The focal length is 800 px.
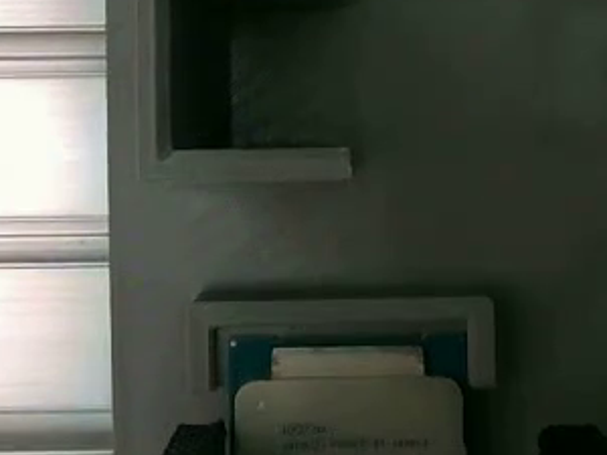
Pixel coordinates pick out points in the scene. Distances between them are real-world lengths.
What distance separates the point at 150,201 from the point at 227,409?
44 mm

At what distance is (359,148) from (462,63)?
0.027 meters

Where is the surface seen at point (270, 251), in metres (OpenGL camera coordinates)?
(-0.007, -0.005, -0.163)

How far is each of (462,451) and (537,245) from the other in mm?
43

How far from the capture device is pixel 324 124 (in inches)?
6.31

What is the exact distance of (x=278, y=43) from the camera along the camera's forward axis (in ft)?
0.521

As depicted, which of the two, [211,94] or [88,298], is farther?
[88,298]

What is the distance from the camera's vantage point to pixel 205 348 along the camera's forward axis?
0.154 m

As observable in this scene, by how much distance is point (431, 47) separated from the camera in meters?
0.158

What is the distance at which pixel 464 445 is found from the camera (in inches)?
6.33

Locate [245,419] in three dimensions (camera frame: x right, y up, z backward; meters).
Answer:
(-0.010, -0.035, -0.152)

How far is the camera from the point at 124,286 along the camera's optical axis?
6.51 inches

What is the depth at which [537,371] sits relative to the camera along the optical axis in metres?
0.166

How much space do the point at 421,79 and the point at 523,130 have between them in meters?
0.023

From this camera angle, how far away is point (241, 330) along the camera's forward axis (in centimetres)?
15.5
